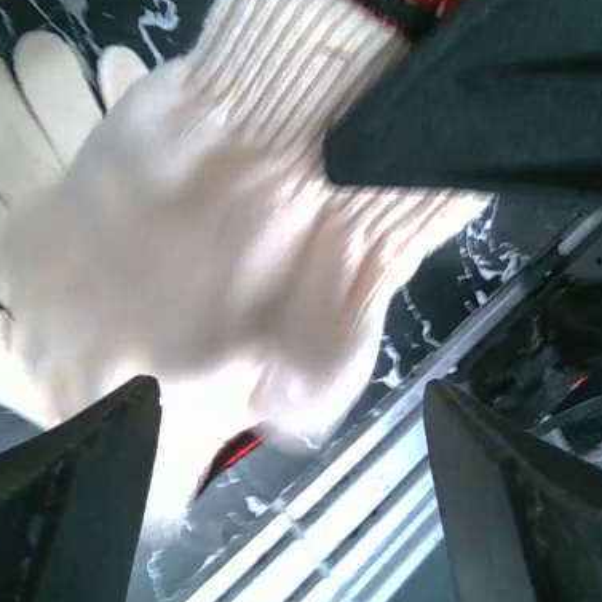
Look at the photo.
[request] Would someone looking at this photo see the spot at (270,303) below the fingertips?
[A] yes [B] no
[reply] B
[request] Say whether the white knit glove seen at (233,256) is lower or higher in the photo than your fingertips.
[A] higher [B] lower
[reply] A
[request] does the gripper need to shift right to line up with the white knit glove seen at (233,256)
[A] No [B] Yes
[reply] A
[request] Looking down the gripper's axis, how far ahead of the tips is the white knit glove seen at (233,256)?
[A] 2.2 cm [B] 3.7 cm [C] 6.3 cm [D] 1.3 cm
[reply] B
